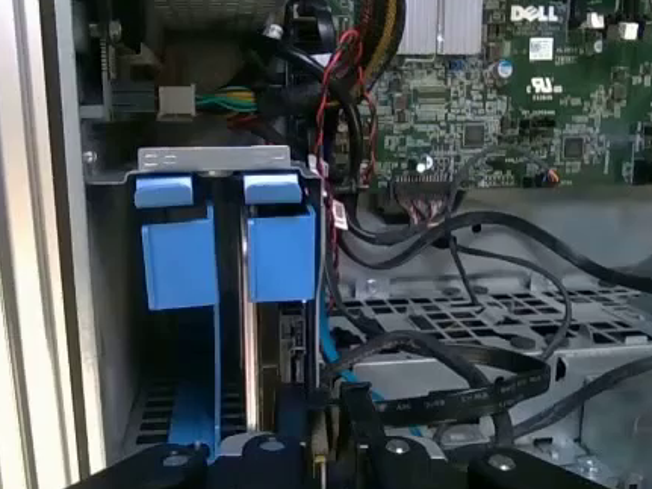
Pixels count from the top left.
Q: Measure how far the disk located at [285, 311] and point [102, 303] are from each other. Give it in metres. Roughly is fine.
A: ~0.06 m
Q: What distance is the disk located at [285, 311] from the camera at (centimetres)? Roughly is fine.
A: ~19 cm
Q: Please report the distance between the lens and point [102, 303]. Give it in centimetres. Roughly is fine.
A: ~18 cm
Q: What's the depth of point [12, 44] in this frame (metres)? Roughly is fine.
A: ~0.29 m
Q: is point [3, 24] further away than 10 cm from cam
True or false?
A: true
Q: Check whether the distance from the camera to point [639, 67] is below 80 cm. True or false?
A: true
